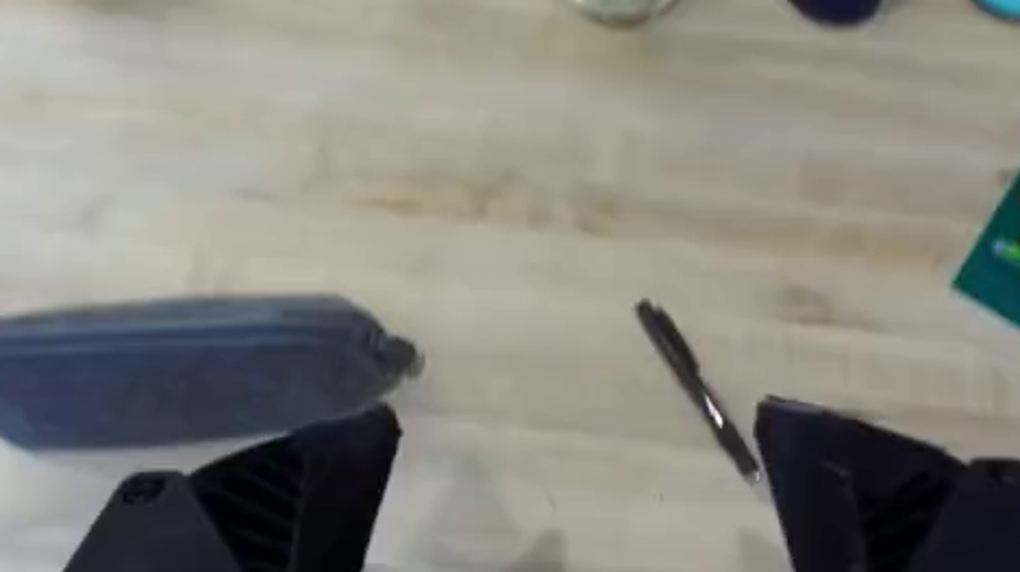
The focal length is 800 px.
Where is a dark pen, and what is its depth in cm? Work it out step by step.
Pixel: (670, 344)
Edges: (642, 301), (758, 482)
Span in the image = √((758 − 642)² + (482 − 301)²) = 215 px
Real span ≈ 13.3 cm
Depth = focal length × real span / span in the image = 800 × 13.3 / 215 = 49.5 cm
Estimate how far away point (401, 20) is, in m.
0.58
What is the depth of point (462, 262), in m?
0.52
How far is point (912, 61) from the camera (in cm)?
58.8
